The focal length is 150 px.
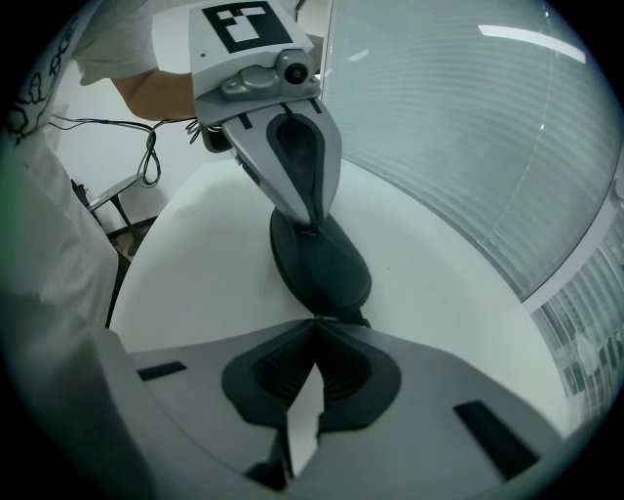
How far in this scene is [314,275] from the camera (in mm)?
90

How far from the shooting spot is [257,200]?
10.03 inches

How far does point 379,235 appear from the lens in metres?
0.21

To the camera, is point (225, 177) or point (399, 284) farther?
point (225, 177)

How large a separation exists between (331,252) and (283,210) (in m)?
0.05

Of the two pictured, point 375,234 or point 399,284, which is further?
point 375,234

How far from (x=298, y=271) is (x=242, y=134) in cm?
10.2

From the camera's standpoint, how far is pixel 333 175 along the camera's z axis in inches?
4.47

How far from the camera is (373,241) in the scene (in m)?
0.20

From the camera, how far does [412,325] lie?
0.11 m

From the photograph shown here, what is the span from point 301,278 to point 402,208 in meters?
0.29

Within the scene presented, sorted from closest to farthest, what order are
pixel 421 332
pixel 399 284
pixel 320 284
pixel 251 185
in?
pixel 320 284
pixel 421 332
pixel 399 284
pixel 251 185

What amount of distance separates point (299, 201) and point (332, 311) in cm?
7.8

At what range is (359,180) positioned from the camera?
0.38 meters

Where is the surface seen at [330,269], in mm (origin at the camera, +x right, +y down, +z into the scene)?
(11, 13, 92)

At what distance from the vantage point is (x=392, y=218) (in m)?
0.25

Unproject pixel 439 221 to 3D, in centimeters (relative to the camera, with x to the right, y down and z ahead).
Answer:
(27.6, -6.0, 26.2)

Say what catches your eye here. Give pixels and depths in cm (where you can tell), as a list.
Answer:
- glasses case (322, 263)
- white table (439, 294): 13.9 cm
